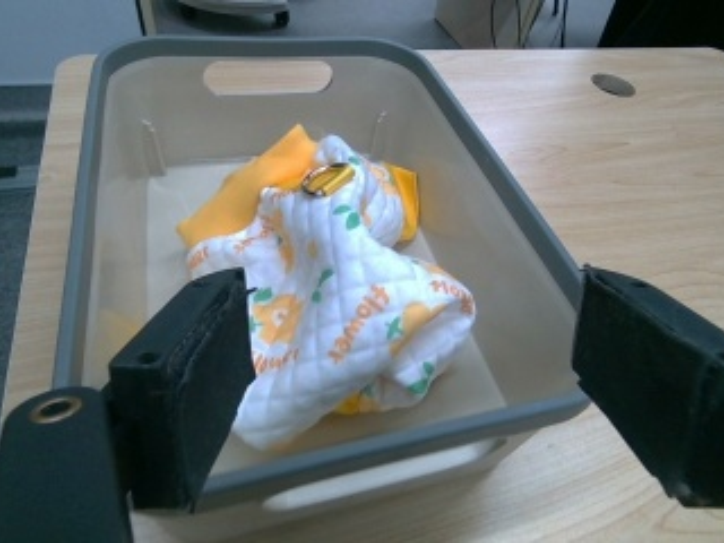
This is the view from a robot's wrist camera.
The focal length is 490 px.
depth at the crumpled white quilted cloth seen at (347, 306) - 0.18 m
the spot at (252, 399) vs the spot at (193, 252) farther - The spot at (193, 252)
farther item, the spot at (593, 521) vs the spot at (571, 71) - The spot at (571, 71)
